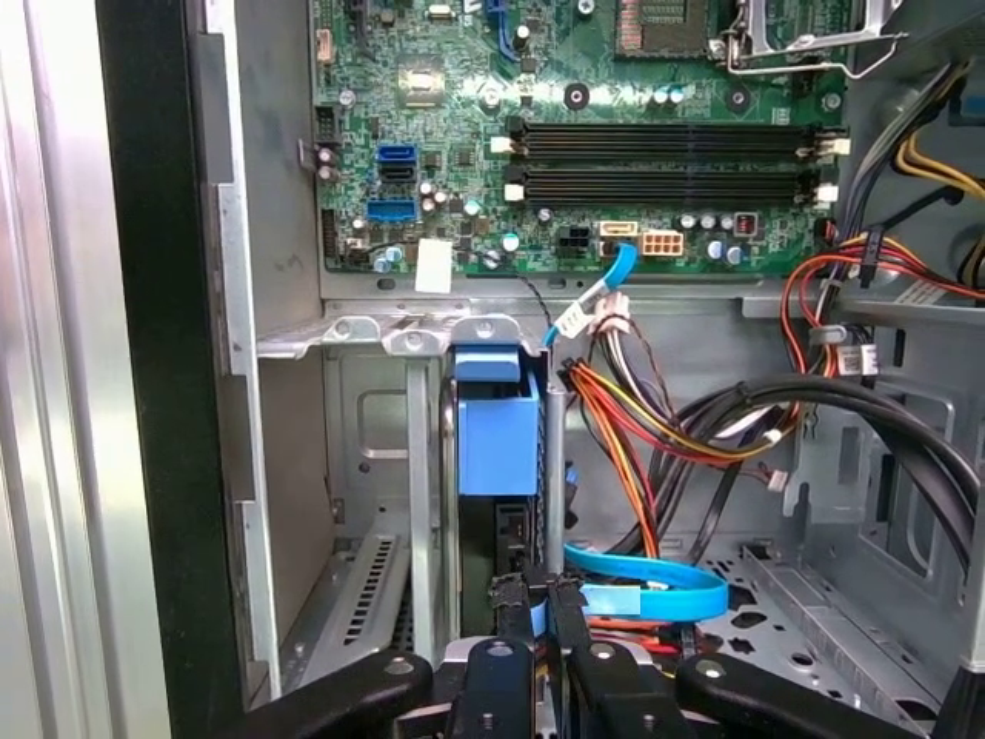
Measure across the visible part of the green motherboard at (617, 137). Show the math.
Actual size ≈ 23.2 cm
Edge pixels: (316, 137), (816, 137)
Size in the image = 816 - 316 = 500 px
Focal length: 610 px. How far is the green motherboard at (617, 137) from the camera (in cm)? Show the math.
Depth = focal length · actual size / size in the image = 610 · 23.2 / 500 = 28.3 cm
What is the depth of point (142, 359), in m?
0.142
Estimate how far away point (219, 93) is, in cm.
13.8
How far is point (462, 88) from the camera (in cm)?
28.4
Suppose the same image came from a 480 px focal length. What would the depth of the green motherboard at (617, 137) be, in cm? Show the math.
Depth = focal length · actual size / size in the image = 480 · 23.2 / 500 = 22.3 cm
